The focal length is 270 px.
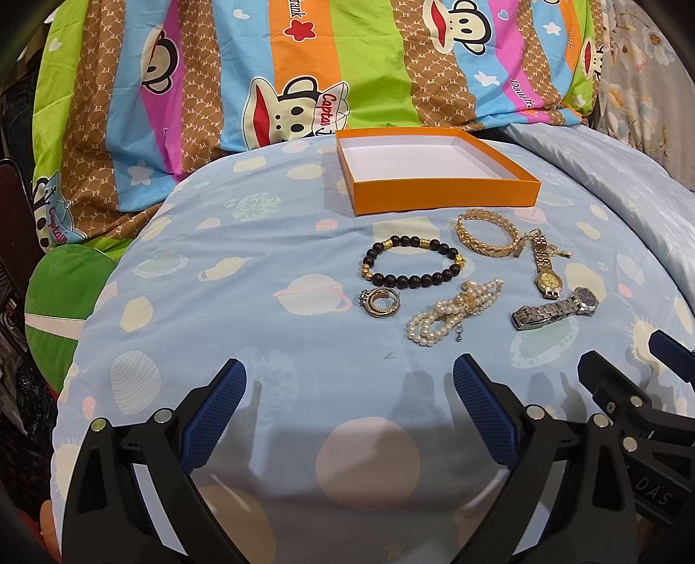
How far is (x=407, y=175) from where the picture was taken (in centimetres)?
29.0

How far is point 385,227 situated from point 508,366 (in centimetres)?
13.7

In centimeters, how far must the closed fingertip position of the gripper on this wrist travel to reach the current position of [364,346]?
1.6

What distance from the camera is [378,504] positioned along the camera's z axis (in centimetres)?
8.6

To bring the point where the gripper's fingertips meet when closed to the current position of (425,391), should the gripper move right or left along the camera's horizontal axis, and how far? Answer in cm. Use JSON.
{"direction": "right", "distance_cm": 4.0}

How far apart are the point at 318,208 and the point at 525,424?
233 mm

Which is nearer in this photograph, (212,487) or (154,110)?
(212,487)

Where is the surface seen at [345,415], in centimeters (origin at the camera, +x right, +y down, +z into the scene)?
(-0.1, 6.4, 11.7)

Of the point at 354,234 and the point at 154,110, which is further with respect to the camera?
the point at 154,110

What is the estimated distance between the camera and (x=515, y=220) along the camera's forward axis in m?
0.219

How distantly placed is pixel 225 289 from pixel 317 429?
0.119 m

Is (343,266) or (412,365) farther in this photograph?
(343,266)

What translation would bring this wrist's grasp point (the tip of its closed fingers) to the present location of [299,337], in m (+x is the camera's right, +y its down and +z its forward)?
(-0.027, -0.003, 0.019)

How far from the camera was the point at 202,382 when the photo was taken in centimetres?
12.9

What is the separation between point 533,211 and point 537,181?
3.4 cm

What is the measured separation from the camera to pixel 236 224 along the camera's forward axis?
0.240 meters

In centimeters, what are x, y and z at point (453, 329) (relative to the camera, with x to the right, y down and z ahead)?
(6.2, 2.8, 14.5)

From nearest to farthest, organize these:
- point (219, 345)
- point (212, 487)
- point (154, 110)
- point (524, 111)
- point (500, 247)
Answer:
1. point (212, 487)
2. point (219, 345)
3. point (500, 247)
4. point (154, 110)
5. point (524, 111)

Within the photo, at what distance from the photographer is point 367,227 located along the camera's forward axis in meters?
0.209

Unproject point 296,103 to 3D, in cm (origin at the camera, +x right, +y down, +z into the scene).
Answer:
(-9.5, -33.8, 41.8)

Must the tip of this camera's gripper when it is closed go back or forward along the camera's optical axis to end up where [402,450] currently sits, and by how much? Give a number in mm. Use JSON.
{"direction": "back", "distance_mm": 28}

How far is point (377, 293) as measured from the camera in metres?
0.166

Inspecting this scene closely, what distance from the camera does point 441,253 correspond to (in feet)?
0.627

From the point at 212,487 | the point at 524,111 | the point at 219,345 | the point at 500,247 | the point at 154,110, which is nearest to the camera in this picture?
the point at 212,487

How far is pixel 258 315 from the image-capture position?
0.162m

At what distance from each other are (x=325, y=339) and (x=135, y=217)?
50.7 centimetres

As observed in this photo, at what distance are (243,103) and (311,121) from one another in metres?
0.141
